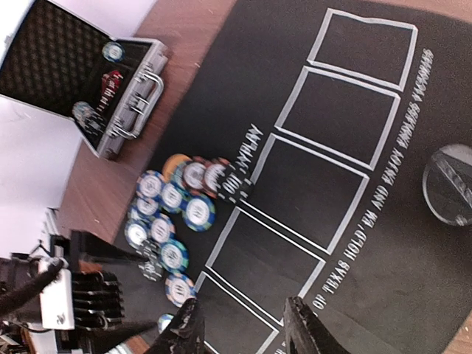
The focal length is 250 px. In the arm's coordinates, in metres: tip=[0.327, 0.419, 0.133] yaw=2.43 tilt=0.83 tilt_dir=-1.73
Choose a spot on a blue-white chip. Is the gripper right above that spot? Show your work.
Blue-white chip: at (200, 212)
Spot straight below the gripper: (313, 273)
Gap right in the picture ≈ -0.111 m
Gap up in the picture ≈ 0.060 m
Picture right, in the arm's axes = (cos(yaw), sin(yaw)) = (cos(2.43), sin(2.43)) = (-0.757, 0.653)
Picture up, in the arm's axes = (-sin(yaw), cos(yaw)) = (-0.653, -0.757)
Move = gap right × picture right + gap up × picture up = -0.111 × (-0.757, 0.653) + 0.060 × (-0.653, -0.757) = (0.045, -0.118) m
Goal = tip + move = (0.327, 0.419) + (0.045, -0.118) = (0.372, 0.301) m
Distance to move = √(0.045² + (-0.118)²) = 0.126 m
Lined up (within 0.02 m)? 0.126 ≥ 0.02, so no
